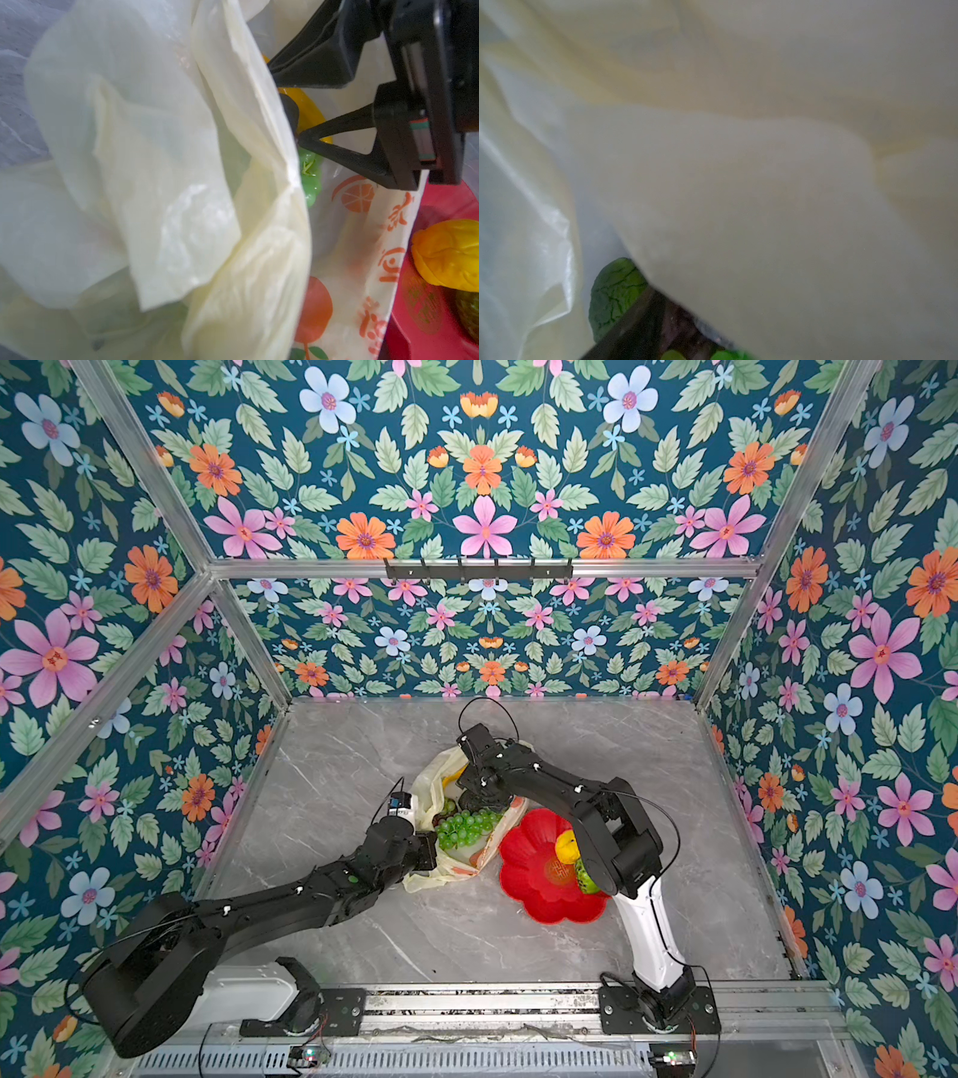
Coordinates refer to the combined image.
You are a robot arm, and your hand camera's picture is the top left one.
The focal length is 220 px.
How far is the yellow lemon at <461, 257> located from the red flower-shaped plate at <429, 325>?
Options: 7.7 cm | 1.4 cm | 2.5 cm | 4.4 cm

7.7 cm

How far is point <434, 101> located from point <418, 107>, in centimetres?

0.8 cm

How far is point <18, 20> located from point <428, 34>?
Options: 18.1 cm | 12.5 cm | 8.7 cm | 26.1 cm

26.1 cm

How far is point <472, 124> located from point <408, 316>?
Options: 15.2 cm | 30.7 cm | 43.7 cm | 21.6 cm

21.6 cm

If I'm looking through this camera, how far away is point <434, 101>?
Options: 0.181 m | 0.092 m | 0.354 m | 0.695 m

0.092 m

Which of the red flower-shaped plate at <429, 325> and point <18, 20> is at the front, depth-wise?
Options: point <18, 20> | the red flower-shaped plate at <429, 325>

point <18, 20>

